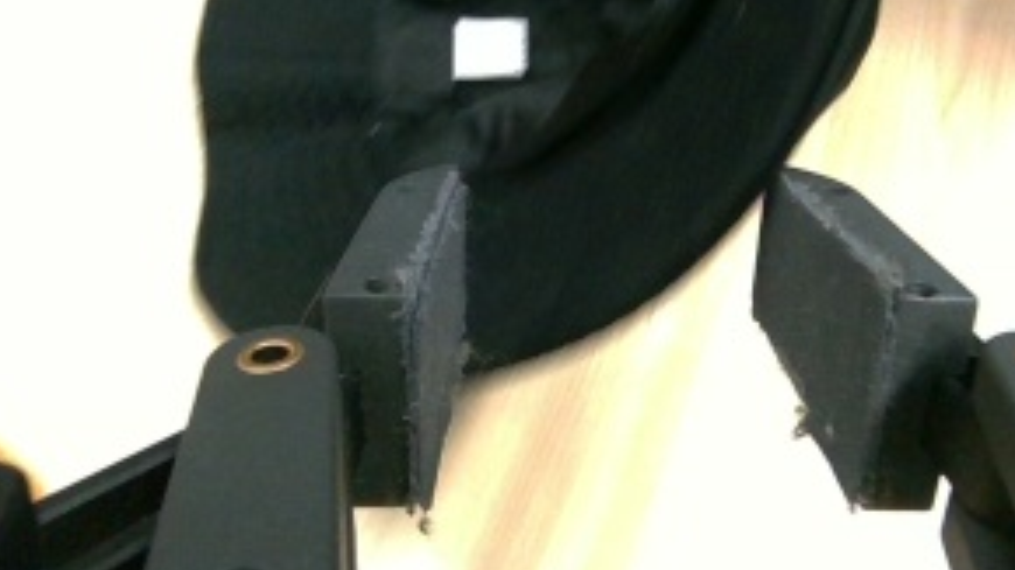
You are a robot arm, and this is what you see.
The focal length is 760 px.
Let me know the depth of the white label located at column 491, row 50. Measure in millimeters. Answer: 302
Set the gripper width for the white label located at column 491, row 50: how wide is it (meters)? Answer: 0.029
